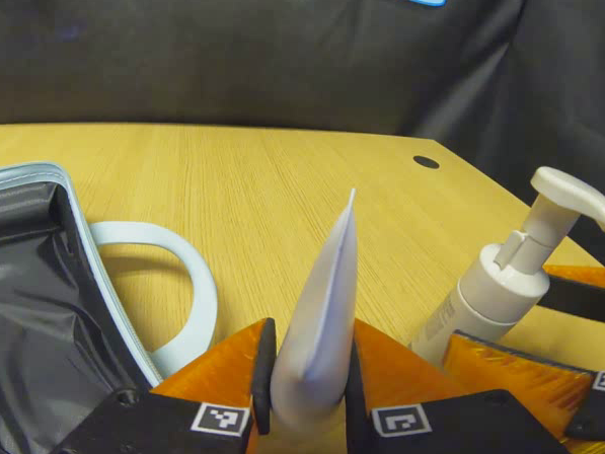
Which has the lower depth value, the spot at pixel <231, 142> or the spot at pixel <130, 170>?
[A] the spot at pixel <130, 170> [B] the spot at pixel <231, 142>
A
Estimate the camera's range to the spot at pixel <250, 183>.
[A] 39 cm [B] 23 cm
A
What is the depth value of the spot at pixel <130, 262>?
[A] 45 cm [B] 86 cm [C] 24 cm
C
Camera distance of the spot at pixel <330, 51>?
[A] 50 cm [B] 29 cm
A
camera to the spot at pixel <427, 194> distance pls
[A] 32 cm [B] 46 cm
B
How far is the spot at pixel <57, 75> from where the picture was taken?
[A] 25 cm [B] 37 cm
B
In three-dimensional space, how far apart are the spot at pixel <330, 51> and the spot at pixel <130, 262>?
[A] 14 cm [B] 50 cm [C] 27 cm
B
